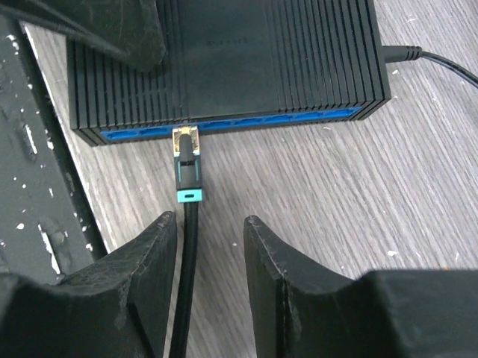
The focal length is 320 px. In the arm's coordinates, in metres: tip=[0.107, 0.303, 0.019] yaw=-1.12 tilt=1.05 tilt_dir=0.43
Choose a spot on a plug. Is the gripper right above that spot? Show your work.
Plug: at (187, 160)
Where the gripper would land: (208, 222)
Gap right in the picture: about -0.010 m
Gap up in the picture: about 0.026 m
Picture right, in the arm's axes = (cos(yaw), sin(yaw)) = (cos(-1.12), sin(-1.12)) = (0.436, -0.900)
Picture up, in the arm's axes = (-sin(yaw), cos(yaw)) = (0.900, 0.436)
Move = gap right * picture right + gap up * picture up = -0.010 * (0.436, -0.900) + 0.026 * (0.900, 0.436) = (0.019, 0.020) m
New position = tip + move = (0.107, 0.303) + (0.019, 0.020) = (0.126, 0.323) m
Distance to move = sqrt(0.019^2 + 0.020^2) = 0.028 m
Lined up (within 0.02 m)? 0.028 >= 0.02, so no
